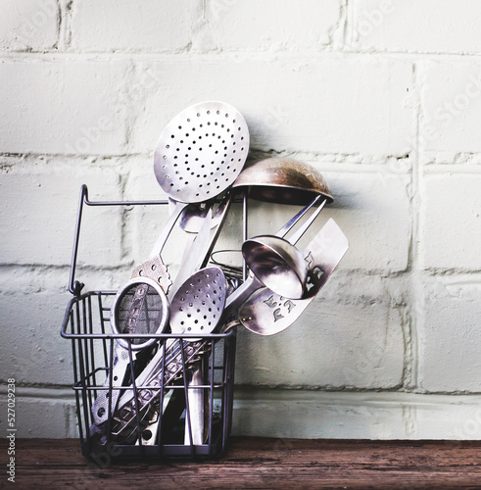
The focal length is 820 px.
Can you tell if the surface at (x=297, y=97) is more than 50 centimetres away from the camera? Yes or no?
yes
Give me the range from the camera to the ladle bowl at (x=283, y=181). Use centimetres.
roughly 86.7 centimetres
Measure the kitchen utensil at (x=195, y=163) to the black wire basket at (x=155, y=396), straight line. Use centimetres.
roughly 26.0 centimetres
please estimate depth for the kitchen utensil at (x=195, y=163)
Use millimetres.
roughly 910 millimetres
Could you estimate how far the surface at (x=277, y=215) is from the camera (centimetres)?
roughly 96.1 centimetres
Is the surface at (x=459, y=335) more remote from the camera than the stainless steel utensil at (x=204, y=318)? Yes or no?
yes
